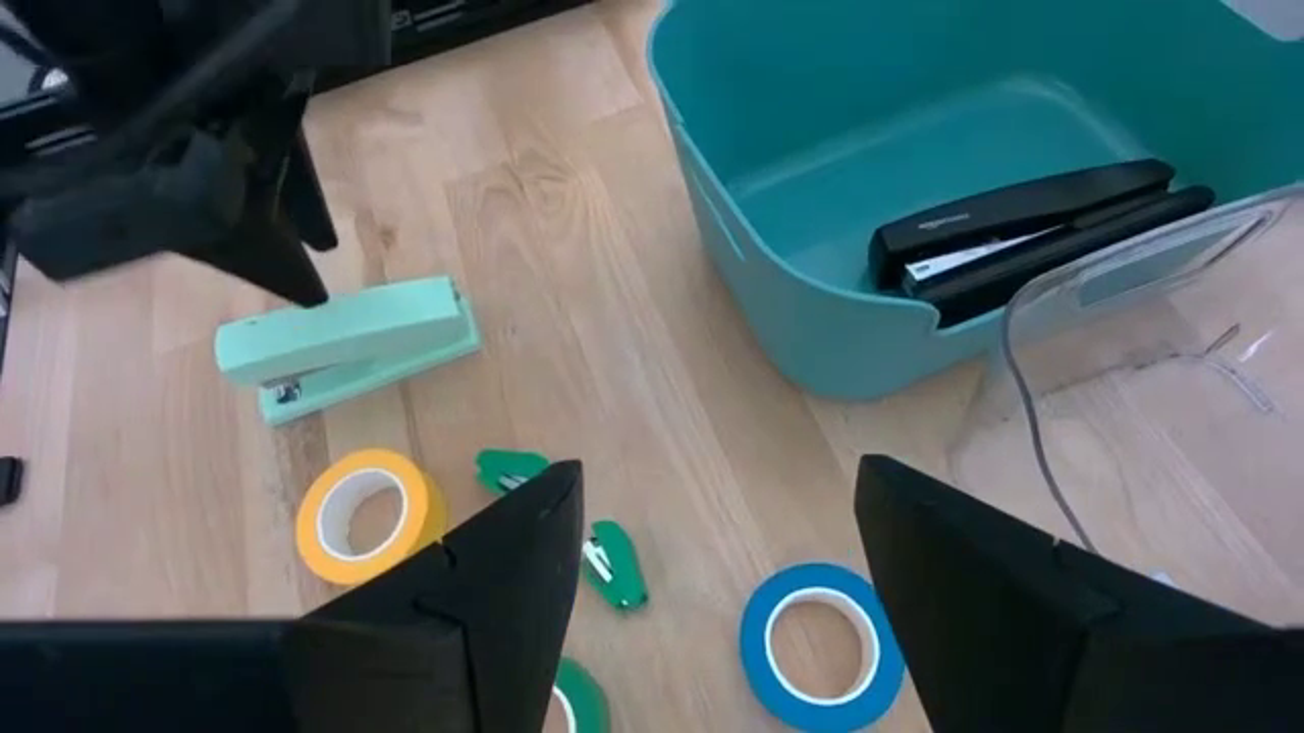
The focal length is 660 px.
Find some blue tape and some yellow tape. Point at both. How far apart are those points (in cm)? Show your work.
Blue tape: pixel (807, 583), depth: about 26.4 cm
Yellow tape: pixel (369, 471), depth: about 30.7 cm
Difference across the image: about 19.8 cm
Depth difference = 30.7 - 26.4 = 4.3 cm
Distance = sqrt(difference across the image^2 + depth difference^2) = sqrt(19.8^2 + 4.3^2) = 20.3 cm
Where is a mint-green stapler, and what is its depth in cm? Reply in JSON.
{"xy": [322, 353], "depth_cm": 31.9}
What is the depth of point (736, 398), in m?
0.331
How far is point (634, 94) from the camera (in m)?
0.438
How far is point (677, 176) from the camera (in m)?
0.402
